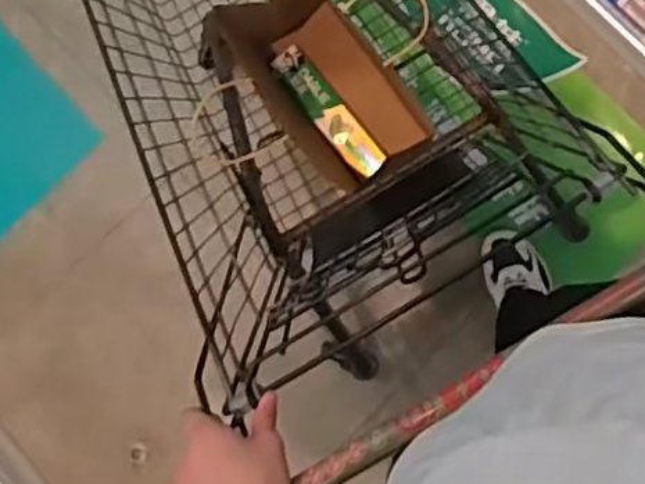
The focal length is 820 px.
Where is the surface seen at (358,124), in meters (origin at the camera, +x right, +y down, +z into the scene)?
(0.053, -0.171, 1.168)

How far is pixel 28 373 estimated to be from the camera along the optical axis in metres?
1.69

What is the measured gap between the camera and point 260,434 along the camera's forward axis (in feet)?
2.51

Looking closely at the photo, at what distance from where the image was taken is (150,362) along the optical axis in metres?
1.79

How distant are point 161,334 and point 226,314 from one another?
0.91 metres

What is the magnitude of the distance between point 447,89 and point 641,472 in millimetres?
859

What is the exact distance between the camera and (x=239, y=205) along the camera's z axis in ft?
3.73

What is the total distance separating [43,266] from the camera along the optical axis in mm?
1673

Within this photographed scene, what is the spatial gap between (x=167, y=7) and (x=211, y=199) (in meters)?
0.35

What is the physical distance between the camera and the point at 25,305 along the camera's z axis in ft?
5.46

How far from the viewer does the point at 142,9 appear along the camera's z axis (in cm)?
111.4

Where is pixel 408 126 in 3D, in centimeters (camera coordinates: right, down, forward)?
(12.7, -16.9, 117.6)

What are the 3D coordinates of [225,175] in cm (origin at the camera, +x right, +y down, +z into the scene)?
(-12.8, -9.4, 113.3)

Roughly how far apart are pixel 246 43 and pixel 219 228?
0.23m

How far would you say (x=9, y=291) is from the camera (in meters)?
1.66

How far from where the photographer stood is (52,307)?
1687 mm

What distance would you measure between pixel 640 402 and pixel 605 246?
2.875 feet

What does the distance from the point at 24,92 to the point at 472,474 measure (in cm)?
153.5
